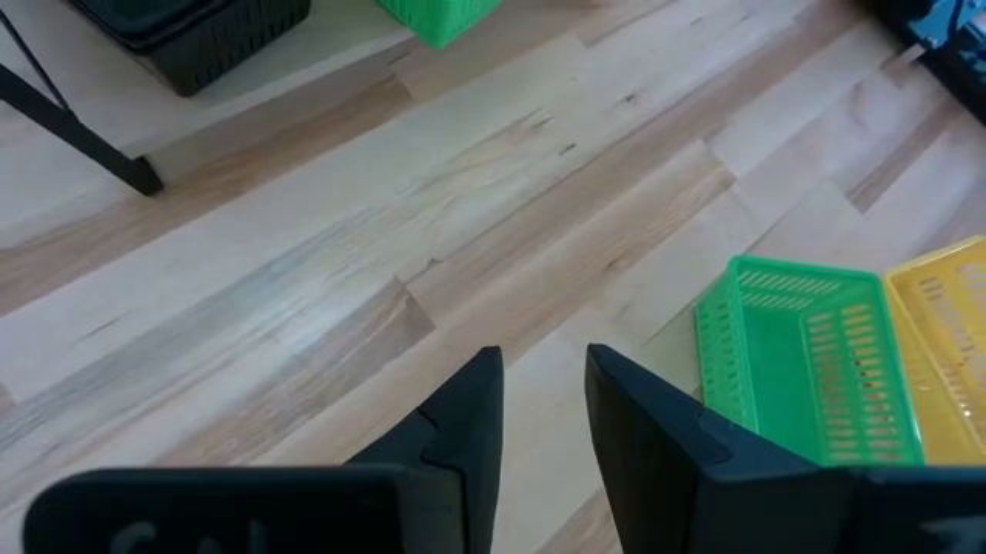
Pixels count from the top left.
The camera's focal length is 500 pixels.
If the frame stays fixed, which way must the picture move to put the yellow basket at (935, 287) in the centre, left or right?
left

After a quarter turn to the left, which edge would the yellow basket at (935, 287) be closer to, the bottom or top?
top

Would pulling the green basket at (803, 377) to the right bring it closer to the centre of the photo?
no

